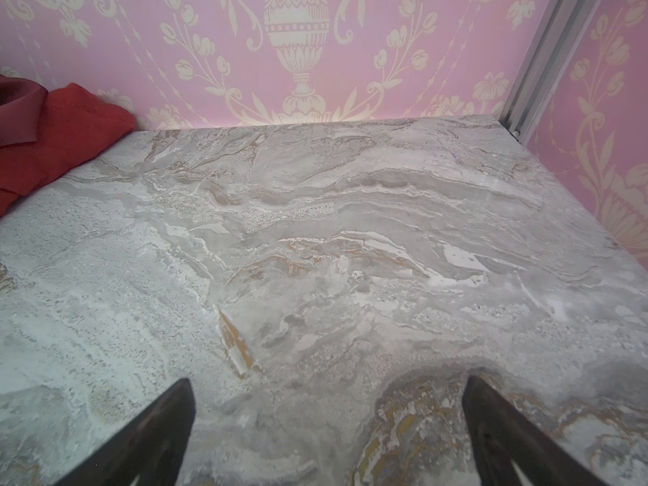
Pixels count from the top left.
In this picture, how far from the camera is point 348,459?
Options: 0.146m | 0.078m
0.146m
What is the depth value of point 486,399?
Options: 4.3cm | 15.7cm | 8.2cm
8.2cm
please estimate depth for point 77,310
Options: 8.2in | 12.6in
8.2in
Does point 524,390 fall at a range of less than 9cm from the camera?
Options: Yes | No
No
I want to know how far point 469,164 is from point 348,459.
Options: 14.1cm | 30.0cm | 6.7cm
30.0cm
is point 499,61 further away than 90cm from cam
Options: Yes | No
No
